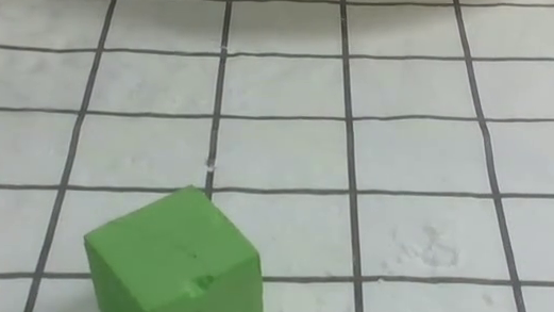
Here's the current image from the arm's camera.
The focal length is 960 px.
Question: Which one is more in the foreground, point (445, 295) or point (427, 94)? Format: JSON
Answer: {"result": "point (445, 295)"}

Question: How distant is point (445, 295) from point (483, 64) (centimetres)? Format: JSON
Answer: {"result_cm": 12.6}

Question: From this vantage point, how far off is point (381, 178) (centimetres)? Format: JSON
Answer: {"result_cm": 32.5}

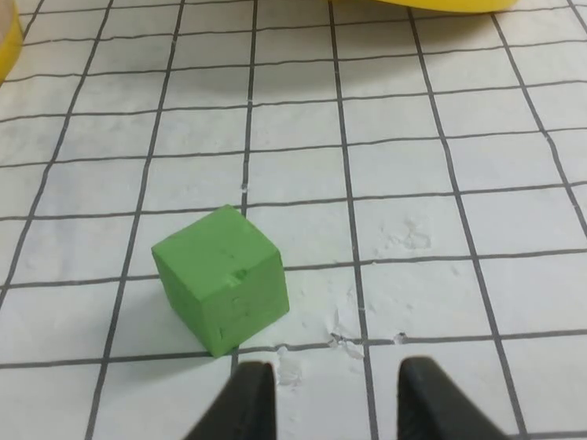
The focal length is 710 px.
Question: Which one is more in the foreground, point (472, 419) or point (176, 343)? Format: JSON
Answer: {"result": "point (472, 419)"}

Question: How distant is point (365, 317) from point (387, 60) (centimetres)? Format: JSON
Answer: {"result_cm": 18.7}

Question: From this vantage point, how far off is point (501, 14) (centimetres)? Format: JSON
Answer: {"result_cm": 43.3}

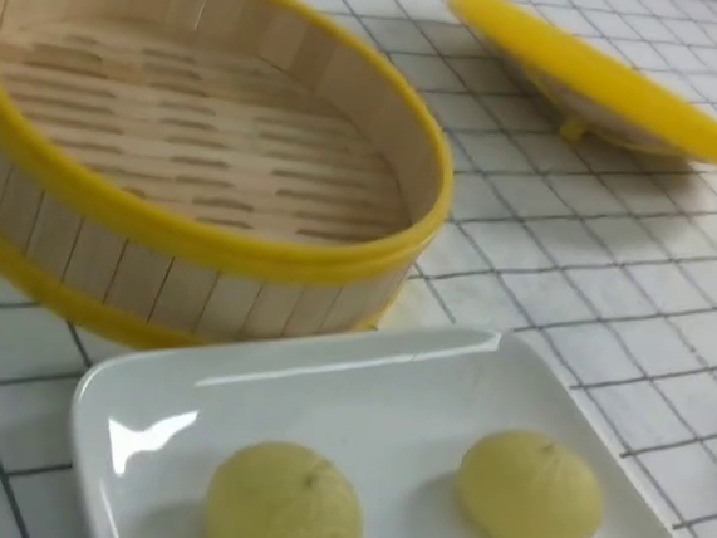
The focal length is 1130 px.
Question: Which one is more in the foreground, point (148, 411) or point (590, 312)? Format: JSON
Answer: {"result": "point (148, 411)"}

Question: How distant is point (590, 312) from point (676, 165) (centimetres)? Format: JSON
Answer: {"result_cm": 22.9}

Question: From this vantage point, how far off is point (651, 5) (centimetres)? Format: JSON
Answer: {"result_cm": 105.0}

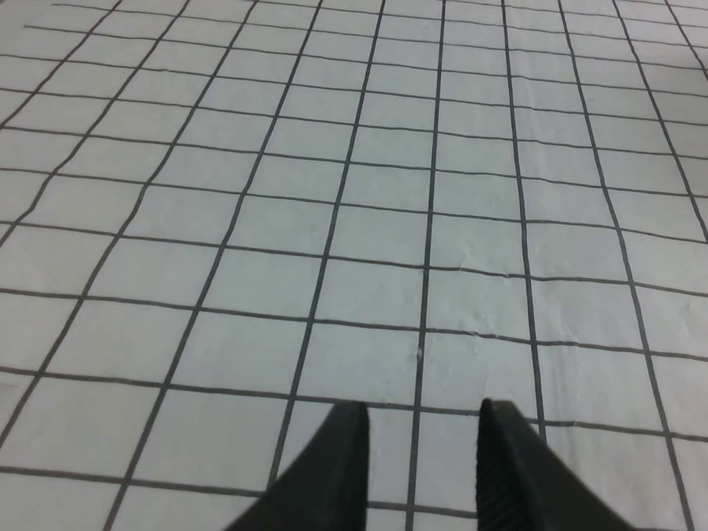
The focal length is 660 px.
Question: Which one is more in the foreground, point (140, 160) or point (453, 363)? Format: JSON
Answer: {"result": "point (453, 363)"}

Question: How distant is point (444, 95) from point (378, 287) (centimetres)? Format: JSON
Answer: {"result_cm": 19.4}

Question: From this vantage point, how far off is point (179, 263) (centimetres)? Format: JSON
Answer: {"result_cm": 31.8}

